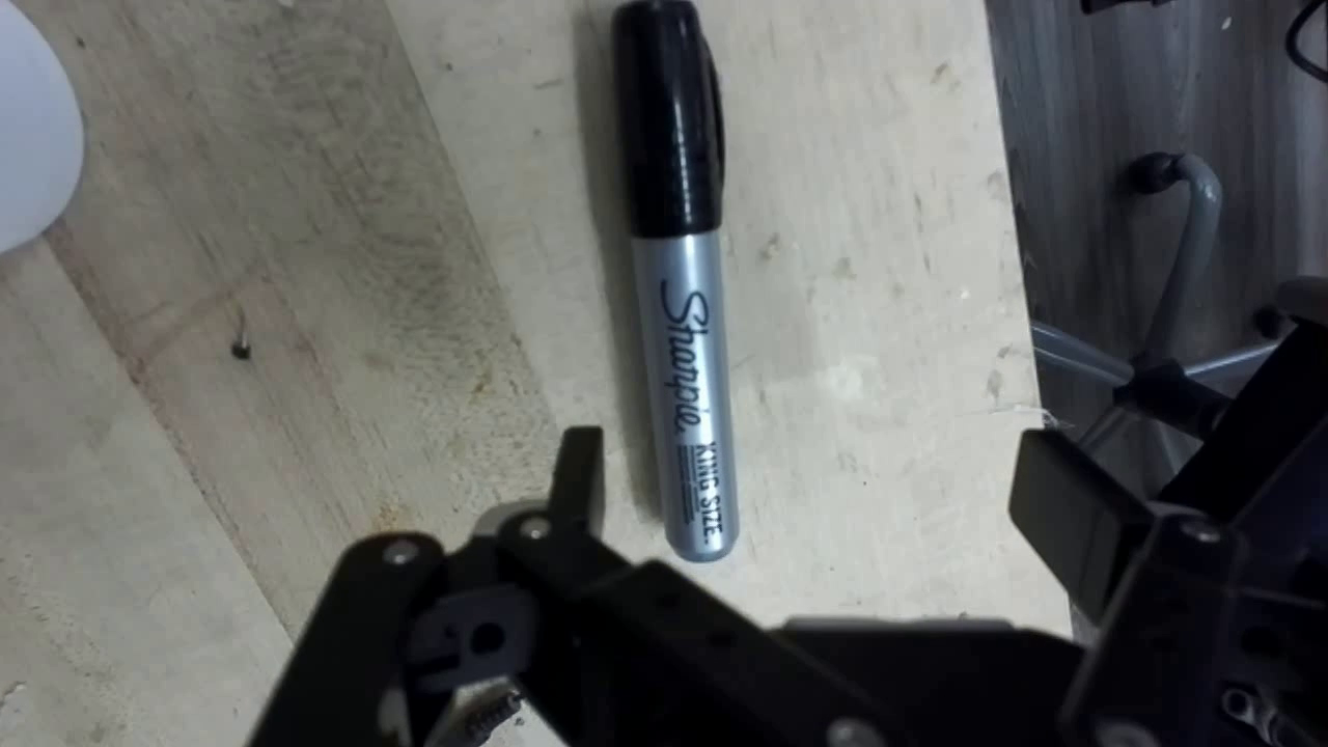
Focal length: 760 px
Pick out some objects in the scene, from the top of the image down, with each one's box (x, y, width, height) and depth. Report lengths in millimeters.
silver black Sharpie marker: [613, 0, 126, 561], 167 mm
white round object: [0, 0, 84, 252], 157 mm
office chair: [1031, 153, 247, 321], 1111 mm

